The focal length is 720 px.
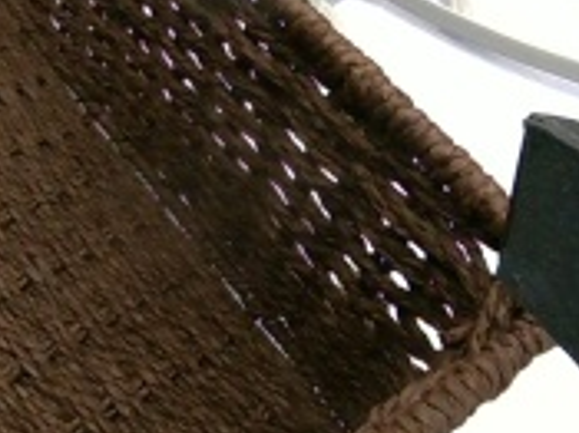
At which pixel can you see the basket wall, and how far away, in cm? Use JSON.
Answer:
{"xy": [296, 173], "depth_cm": 17.8}

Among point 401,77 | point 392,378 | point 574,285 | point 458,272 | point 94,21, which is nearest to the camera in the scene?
point 574,285

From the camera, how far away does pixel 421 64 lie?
0.32m

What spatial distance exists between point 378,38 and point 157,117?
13.5 centimetres

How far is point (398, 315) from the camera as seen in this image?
0.17 meters

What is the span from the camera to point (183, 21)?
192 mm

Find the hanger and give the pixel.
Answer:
(544, 54)

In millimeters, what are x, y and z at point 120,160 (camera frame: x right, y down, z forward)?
(-63, -21, 261)

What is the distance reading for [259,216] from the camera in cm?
20.5

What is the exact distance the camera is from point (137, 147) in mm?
256

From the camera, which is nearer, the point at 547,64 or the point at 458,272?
the point at 458,272

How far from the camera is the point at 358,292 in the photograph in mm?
180

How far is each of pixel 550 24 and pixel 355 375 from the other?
22.2 cm

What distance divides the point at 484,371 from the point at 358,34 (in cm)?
23.7

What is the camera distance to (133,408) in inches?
8.44

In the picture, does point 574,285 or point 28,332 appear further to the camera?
point 28,332

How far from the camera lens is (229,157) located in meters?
0.20

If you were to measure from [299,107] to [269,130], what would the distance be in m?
0.02

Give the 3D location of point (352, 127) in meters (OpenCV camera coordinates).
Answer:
(0.013, -0.019, 0.154)
